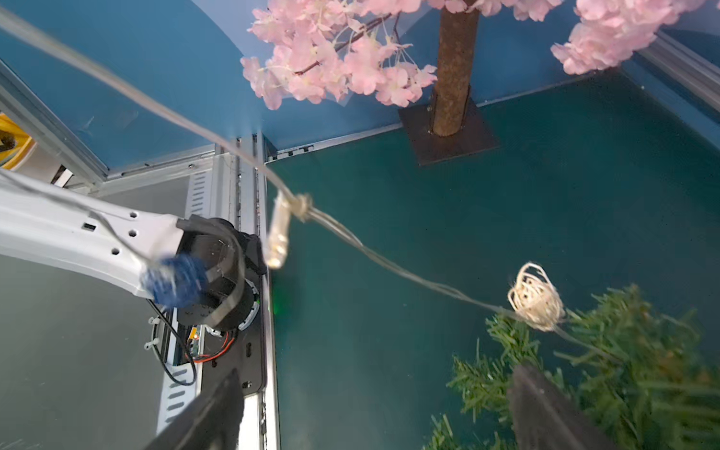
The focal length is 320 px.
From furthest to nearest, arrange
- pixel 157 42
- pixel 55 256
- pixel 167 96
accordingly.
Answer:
pixel 167 96 > pixel 157 42 > pixel 55 256

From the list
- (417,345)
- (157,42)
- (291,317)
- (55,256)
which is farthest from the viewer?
(157,42)

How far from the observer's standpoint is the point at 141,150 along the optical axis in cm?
59.9

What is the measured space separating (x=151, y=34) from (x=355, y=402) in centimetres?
53.4

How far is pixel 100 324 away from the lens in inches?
17.89

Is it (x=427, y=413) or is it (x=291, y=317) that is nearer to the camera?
(x=427, y=413)

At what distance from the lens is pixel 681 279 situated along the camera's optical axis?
396 millimetres

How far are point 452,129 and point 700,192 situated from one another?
36.8 cm

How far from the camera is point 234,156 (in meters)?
0.605

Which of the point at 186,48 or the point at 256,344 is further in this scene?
the point at 186,48

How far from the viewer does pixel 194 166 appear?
60.8 centimetres

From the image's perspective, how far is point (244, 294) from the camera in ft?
1.326

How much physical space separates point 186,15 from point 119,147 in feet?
0.902

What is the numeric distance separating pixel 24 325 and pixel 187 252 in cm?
34.6

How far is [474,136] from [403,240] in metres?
0.233

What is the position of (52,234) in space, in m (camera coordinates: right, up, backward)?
(-0.248, -0.007, -0.268)

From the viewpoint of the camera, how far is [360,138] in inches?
23.70

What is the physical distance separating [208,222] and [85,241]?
0.097m

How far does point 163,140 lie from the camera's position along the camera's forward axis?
0.593 meters

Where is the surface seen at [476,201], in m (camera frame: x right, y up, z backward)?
(0.181, 0.035, -0.494)

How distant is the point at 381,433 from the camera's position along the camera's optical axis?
35.1 cm

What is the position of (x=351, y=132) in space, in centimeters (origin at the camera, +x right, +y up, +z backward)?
(-1.5, 17.3, -63.0)
